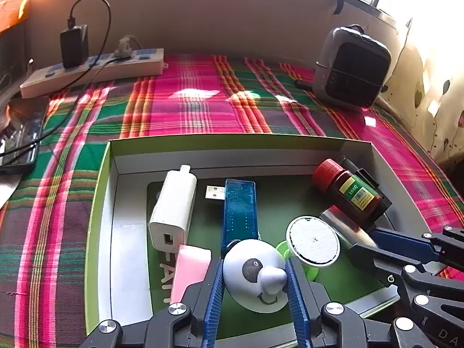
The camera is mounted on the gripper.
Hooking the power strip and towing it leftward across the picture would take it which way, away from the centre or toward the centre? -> away from the centre
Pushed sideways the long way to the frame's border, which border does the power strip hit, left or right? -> right
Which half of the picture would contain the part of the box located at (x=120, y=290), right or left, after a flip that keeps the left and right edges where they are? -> left
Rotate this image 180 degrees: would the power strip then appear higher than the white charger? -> no
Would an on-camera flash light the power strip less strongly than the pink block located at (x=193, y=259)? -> yes
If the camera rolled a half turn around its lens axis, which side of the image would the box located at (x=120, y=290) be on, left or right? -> right
